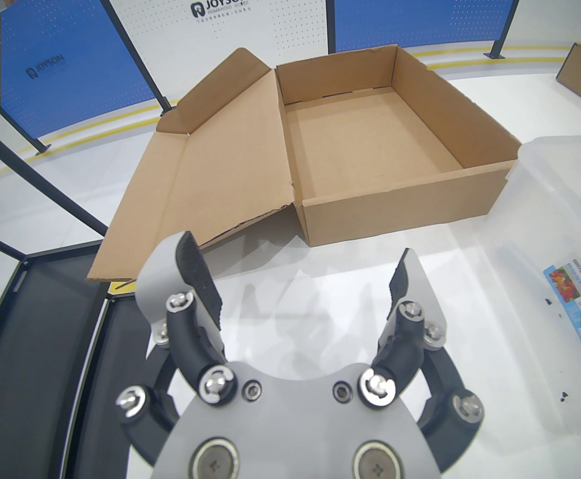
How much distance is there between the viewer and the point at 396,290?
0.10m

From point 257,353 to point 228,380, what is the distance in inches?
5.52

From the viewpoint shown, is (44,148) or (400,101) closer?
(400,101)

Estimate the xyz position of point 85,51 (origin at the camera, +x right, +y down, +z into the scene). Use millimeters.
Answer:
(-1106, -1091, 1105)

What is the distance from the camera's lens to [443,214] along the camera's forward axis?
21.0 cm

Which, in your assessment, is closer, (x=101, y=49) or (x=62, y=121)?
(x=101, y=49)

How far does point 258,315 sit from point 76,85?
1.89 metres

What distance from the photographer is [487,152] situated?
216mm

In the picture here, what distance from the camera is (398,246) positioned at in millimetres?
217

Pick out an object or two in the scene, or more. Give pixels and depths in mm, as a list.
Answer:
- counter (318,290): 209 mm

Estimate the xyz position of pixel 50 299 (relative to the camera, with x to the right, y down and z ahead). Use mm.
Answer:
(-522, 132, 462)

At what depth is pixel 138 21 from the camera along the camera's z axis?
1.08m

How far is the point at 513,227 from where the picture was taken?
0.652ft

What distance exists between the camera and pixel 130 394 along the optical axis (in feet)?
0.23

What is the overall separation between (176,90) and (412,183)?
5.578 feet

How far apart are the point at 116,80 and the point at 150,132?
390 mm

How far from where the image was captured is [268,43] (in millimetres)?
1276

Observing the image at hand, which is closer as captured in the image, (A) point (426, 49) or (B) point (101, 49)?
(B) point (101, 49)
